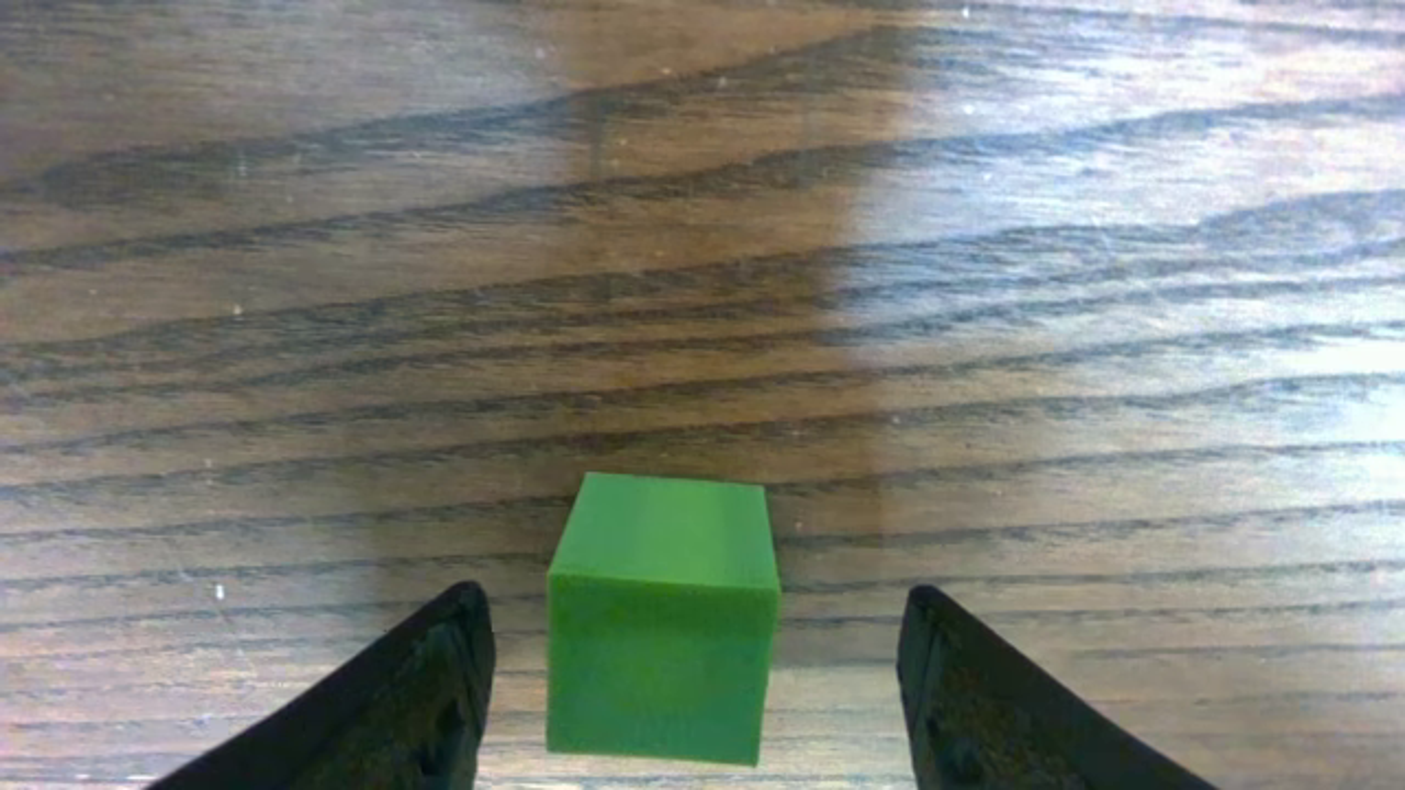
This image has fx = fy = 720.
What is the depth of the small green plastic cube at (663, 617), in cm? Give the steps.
True size: about 2.5 cm
Endpoints: (549, 610), (775, 625)
Size in pixels = sqrt((775 - 549)^2 + (625 - 610)^2) = 226 px
Depth = focal length * true size / size in pixels = 720 * 2.5 / 226 = 8.0 cm
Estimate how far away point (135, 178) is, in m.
0.09
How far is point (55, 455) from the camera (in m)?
0.10
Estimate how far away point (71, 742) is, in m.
0.12
